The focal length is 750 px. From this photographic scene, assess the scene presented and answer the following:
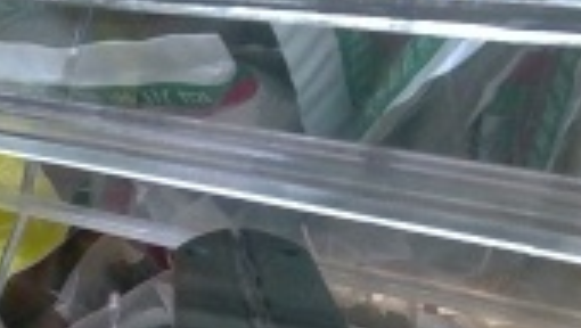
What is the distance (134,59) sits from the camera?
91 millimetres

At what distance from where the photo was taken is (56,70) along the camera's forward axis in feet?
0.31

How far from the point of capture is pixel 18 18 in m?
0.09

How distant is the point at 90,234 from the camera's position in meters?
0.20

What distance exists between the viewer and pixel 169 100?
0.10 meters

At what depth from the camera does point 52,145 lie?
0.326 feet

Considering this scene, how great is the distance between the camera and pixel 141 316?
0.626ft

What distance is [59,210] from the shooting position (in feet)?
0.52
